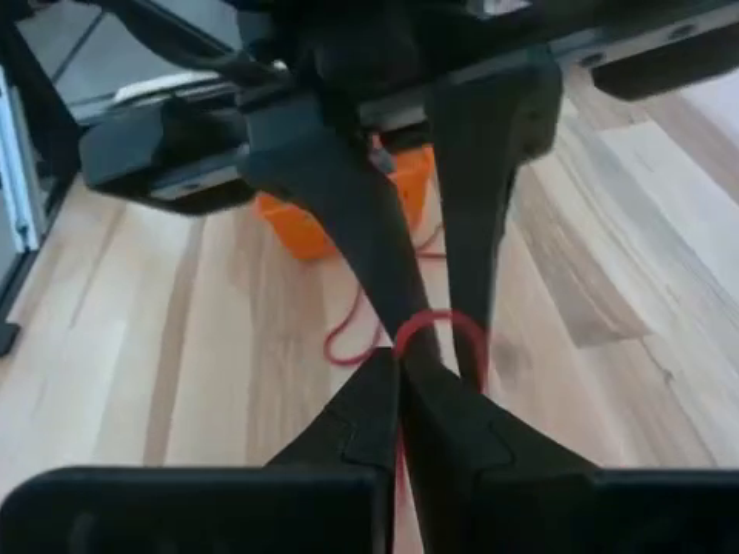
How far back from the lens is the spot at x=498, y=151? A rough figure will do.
12 centimeters
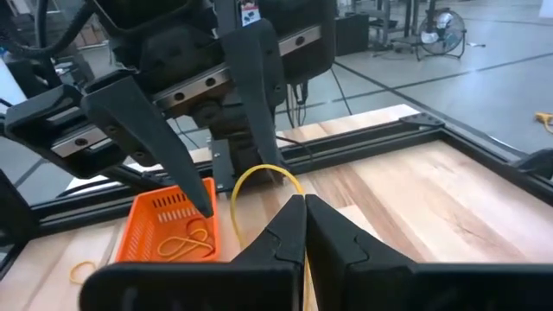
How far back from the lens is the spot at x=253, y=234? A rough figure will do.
39 centimeters
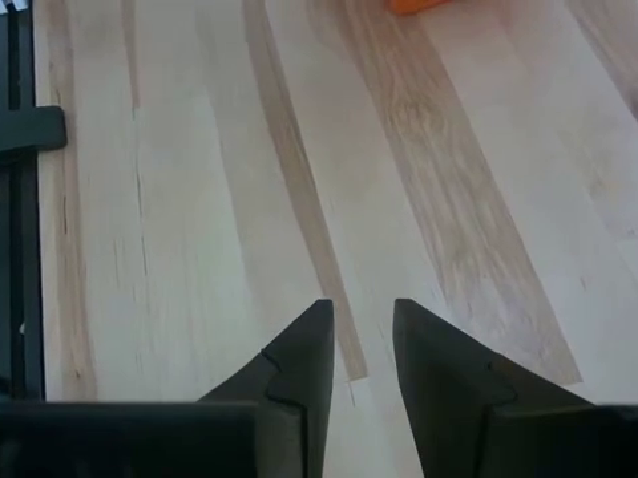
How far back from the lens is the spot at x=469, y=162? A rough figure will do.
22 centimeters
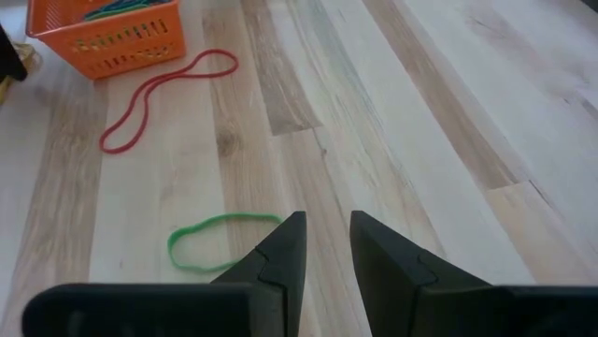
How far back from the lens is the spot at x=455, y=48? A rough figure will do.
29 centimeters
